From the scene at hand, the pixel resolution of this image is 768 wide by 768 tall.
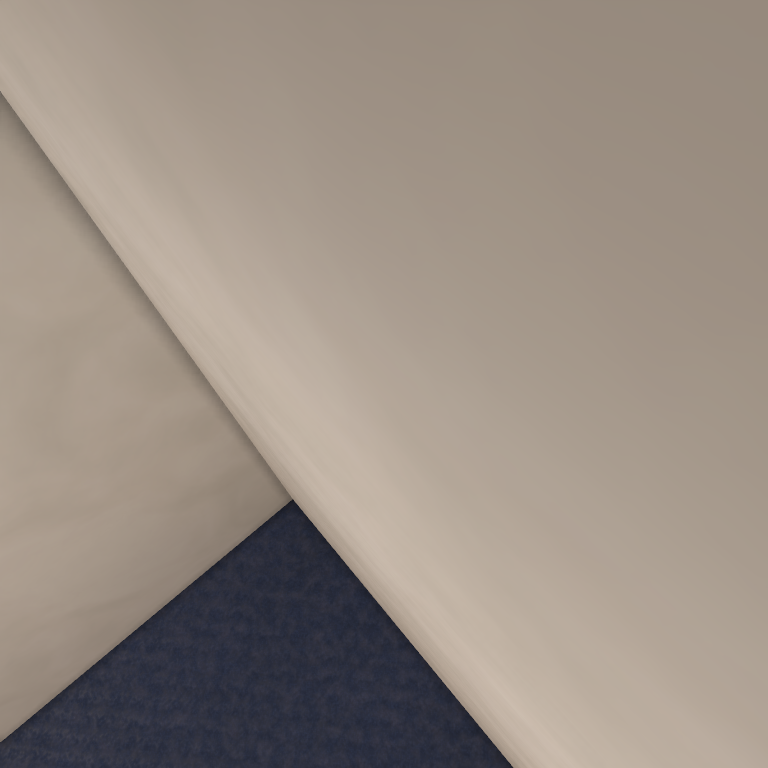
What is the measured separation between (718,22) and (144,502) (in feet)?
5.67

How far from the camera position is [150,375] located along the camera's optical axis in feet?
4.09

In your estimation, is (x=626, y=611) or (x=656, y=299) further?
(x=626, y=611)

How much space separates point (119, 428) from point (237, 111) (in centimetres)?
131.5

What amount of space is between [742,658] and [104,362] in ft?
4.01

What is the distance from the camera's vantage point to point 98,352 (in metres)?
1.10

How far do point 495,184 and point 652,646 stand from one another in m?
0.13

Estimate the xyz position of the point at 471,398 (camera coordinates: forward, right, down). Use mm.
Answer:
(134, 22, 4)

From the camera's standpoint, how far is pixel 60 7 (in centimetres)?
20.6

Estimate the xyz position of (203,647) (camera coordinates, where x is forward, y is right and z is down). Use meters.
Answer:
(2.041, -0.689, 1.007)

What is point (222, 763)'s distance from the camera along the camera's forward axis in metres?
1.86

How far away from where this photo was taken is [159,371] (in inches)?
49.52

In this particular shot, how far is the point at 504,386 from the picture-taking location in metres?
0.12

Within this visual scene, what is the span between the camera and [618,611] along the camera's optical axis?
0.15 meters

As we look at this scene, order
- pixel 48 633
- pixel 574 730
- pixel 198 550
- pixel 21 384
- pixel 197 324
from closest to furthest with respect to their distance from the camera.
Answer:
pixel 574 730
pixel 197 324
pixel 21 384
pixel 48 633
pixel 198 550

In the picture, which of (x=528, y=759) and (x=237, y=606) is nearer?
(x=528, y=759)

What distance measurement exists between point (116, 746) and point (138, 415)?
139.6cm

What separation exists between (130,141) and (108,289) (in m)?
0.86

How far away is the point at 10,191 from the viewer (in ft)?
2.63

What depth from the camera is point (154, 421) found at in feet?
4.47

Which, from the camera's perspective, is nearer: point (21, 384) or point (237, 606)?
point (21, 384)

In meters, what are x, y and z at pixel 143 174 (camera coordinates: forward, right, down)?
(0.289, -0.130, -0.113)

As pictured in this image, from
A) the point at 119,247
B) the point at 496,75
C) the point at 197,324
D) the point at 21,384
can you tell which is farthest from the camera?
the point at 21,384
